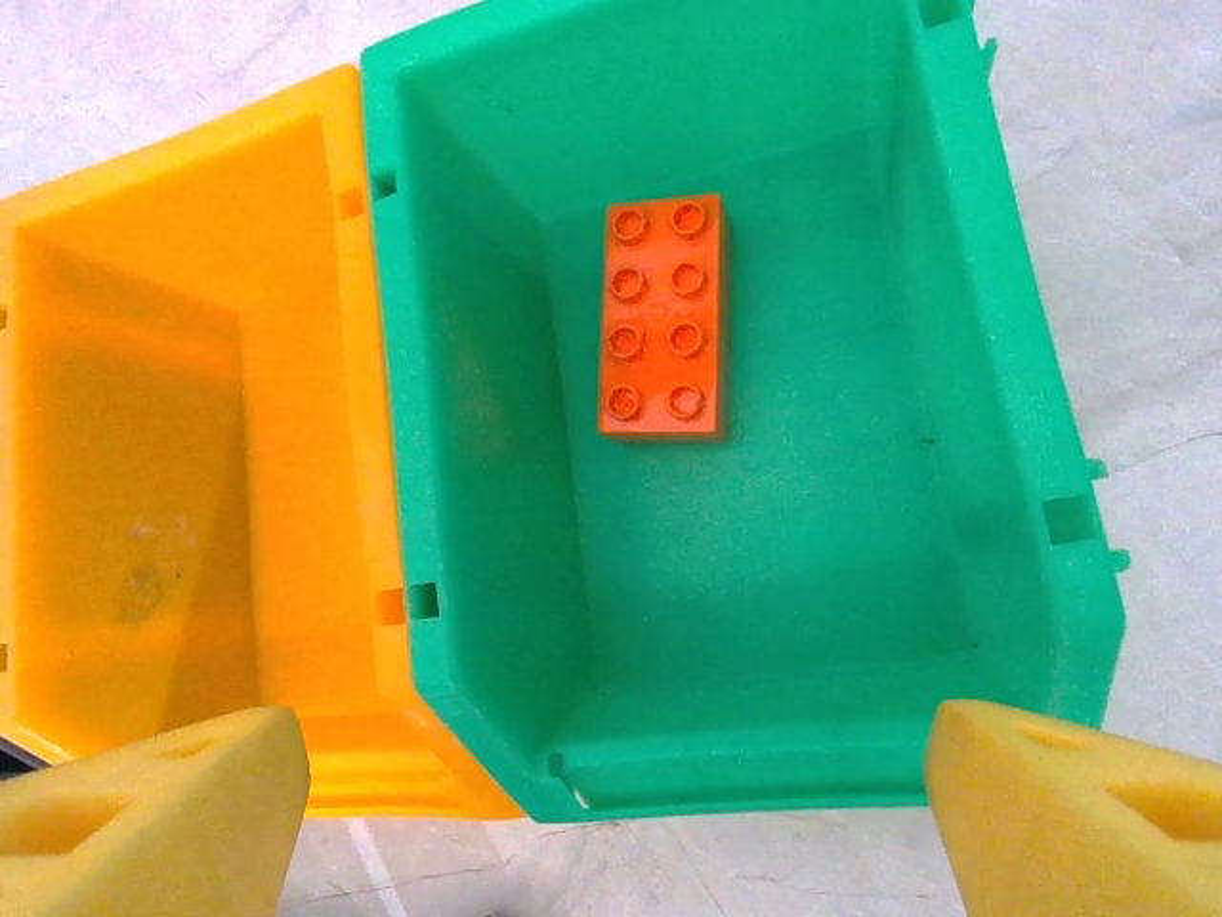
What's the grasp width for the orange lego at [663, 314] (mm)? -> 32 millimetres or so.
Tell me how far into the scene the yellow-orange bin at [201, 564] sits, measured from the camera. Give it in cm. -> 23.6 centimetres.
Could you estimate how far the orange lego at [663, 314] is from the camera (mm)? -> Somewhere near 196 millimetres.
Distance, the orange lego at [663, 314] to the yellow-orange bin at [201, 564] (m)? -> Around 0.165 metres, point to point.
